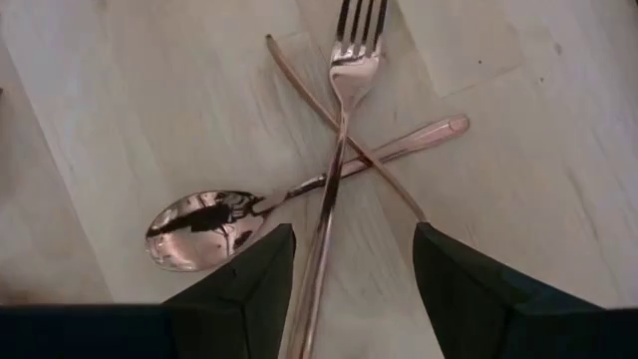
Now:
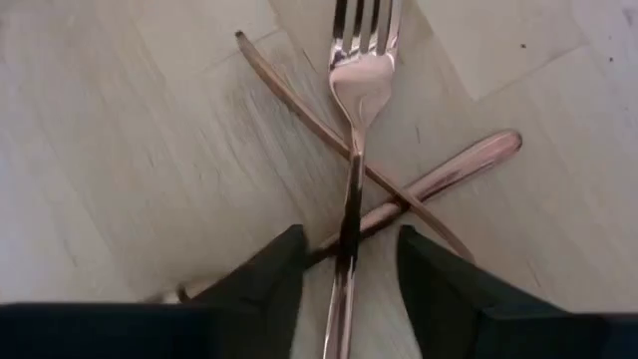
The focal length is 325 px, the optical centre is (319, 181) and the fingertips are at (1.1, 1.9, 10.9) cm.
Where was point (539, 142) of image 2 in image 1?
[482, 128]
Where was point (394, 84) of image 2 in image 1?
[377, 78]
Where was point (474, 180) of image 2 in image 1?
[427, 149]
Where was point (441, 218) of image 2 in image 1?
[396, 175]
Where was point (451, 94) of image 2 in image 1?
[422, 90]
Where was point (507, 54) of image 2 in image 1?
[467, 66]
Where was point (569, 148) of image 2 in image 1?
[504, 135]
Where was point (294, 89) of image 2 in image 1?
[305, 78]
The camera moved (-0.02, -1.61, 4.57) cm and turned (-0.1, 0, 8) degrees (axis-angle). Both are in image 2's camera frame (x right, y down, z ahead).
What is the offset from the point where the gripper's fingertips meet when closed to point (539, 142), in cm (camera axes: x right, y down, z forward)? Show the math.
Match in image 1: (482, 128)
Lens distortion: small
Corrected for the turn = (482, 128) rotated by (0.1, 0, -8) degrees = (473, 105)
Parallax in x = 473 − 539 = -66 px
Pixels from centre = 473 − 319 = 154 px
Depth = (focal length × move right − pixels from centre × move ahead) ÷ parallax = (325 × (-0.02) − 154 × 4.57) ÷ (-66) = (-6.5 − 703.78) ÷ (-66) = -710.28 ÷ (-66) = 10.8 cm
Right of the camera = (x − centre x) × depth ÷ focal length = (539 − 319) × 10.8 ÷ 325 = 7.3 cm
Down from the camera = (y − centre y) × depth ÷ focal length = (142 − 181) × 10.8 ÷ 325 = -1.3 cm
Offset = (right, down, depth) − fingertips = (7.3, -1.3, 10.8) − (1.1, 1.9, 10.9) = (6.2, -3.2, -0.1) cm
Between the fingers? no
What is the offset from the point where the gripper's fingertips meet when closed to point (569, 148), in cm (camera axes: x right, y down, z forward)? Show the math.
Match in image 1: (504, 135)
Lens distortion: small
Corrected for the turn = (504, 135) rotated by (0.1, 0, -8) degrees = (496, 109)
Parallax in x = 496 − 569 = -73 px
Pixels from centre = 496 − 319 = 177 px
Depth = (focal length × move right − pixels from centre × move ahead) ÷ parallax = (325 × (-0.02) − 177 × 4.57) ÷ (-73) = (-6.5 − 808.89) ÷ (-73) = -815.39 ÷ (-73) = 11.2 cm
Right of the camera = (x − centre x) × depth ÷ focal length = (569 − 319) × 11.2 ÷ 325 = 8.6 cm
Down from the camera = (y − centre y) × depth ÷ focal length = (148 − 181) × 11.2 ÷ 325 = -1.1 cm
Offset = (right, down, depth) − fingertips = (8.6, -1.1, 11.2) − (1.1, 1.9, 10.9) = (7.5, -3.0, 0.3) cm
Between the fingers? no
